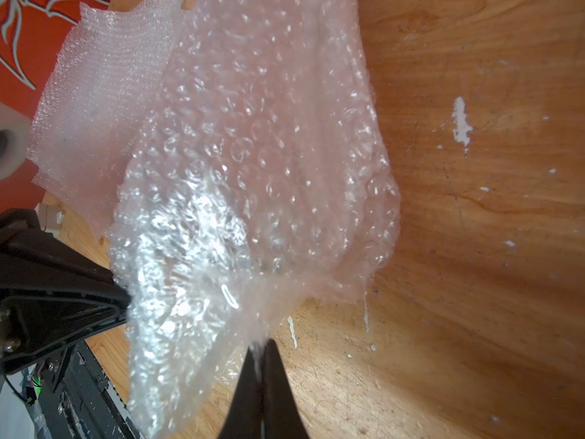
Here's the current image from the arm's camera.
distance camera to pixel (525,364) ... 12.2 centimetres.
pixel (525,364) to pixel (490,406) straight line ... 2.4 centimetres.
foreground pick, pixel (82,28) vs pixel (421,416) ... Pixel (421,416).
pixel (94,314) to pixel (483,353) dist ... 20.6 centimetres.
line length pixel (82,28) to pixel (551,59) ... 68.4 centimetres.
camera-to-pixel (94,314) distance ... 13.2 centimetres.
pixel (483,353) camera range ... 12.9 centimetres.
